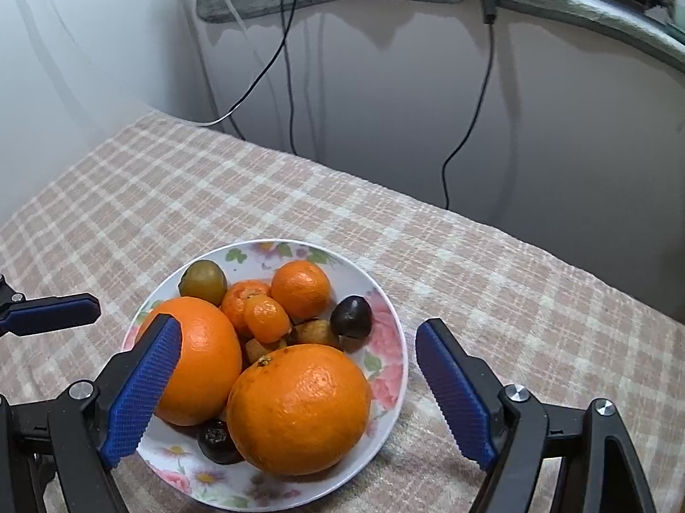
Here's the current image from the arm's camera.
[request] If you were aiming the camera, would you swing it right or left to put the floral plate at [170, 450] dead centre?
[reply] left
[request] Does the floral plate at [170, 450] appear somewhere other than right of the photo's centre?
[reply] yes
